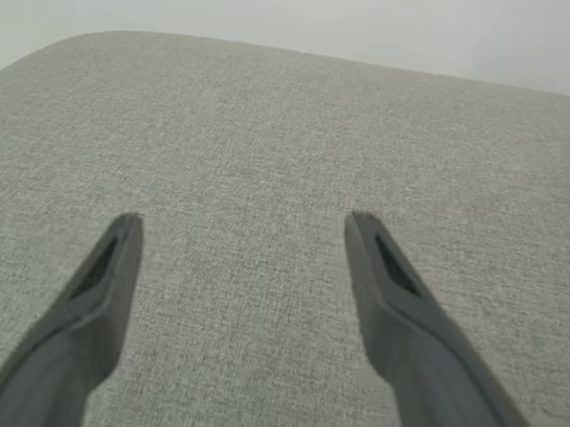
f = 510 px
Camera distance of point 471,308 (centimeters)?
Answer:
22 cm
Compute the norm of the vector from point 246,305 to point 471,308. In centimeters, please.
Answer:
9 cm
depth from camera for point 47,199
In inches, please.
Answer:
10 in
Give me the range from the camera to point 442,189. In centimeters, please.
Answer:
27 cm
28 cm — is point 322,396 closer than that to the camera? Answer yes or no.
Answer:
Yes
